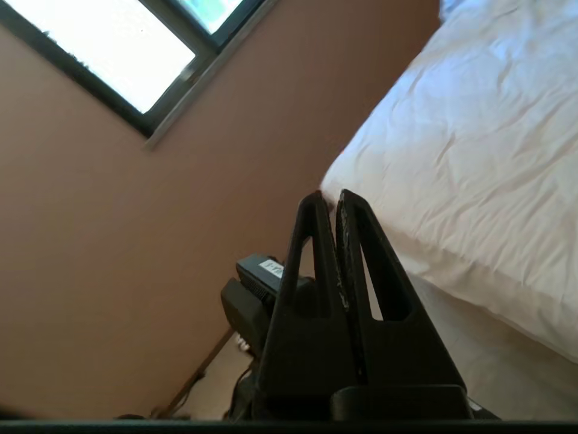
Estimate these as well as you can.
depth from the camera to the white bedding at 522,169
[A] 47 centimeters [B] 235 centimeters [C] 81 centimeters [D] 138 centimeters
C
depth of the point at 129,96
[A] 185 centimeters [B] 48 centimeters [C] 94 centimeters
A
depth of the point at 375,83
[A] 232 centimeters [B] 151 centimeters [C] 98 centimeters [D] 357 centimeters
A
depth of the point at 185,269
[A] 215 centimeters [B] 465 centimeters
A
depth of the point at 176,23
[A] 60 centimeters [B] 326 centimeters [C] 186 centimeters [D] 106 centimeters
C
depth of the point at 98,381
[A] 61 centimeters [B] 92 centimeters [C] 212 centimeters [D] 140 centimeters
C
